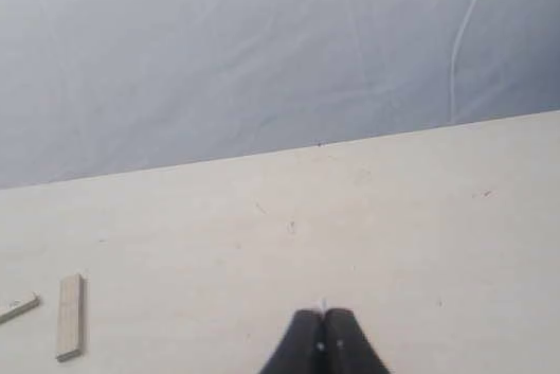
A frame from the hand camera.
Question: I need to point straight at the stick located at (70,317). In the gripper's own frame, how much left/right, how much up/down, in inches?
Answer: 8.7 left / 6.9 down

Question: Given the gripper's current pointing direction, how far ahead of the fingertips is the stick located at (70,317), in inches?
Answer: 11.8

